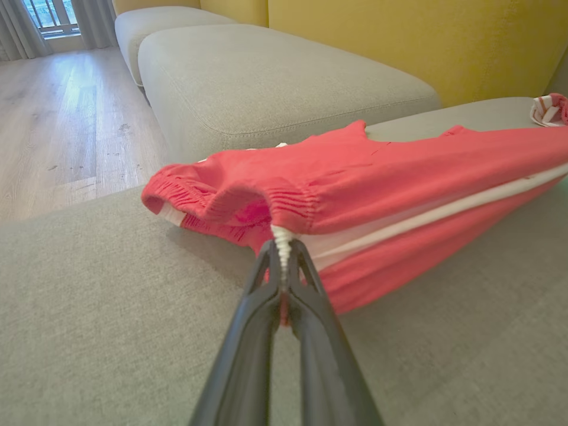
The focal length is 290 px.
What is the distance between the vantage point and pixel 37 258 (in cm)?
21.1

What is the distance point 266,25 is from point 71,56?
6.854 feet

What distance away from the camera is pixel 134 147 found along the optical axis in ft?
3.782

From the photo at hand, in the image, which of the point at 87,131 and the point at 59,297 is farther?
the point at 87,131

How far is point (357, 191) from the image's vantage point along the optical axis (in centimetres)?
13.0

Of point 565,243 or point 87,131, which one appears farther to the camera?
point 87,131

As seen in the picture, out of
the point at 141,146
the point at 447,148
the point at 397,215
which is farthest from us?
the point at 141,146

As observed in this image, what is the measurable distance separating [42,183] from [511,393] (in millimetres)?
1252

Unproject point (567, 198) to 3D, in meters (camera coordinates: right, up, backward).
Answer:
(0.248, 0.013, -0.247)

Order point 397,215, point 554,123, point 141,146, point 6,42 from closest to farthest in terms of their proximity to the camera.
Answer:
point 397,215
point 554,123
point 141,146
point 6,42

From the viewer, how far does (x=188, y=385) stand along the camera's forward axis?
135 mm

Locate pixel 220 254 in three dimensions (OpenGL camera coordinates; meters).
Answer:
(-0.044, -0.029, -0.202)

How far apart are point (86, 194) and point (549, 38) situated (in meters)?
1.283

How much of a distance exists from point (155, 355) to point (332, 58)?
0.782 m

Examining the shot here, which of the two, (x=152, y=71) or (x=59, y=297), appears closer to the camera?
(x=59, y=297)

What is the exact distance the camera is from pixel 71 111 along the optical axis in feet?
4.825

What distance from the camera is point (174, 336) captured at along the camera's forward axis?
15.5 cm

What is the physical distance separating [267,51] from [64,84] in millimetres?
1781

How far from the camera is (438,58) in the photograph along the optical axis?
68.8 centimetres

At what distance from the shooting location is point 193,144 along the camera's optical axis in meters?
0.540

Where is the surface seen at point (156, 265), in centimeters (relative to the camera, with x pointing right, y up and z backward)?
(-8.7, -3.6, -19.6)

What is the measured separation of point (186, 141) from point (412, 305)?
0.527 metres

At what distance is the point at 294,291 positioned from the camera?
0.081 meters
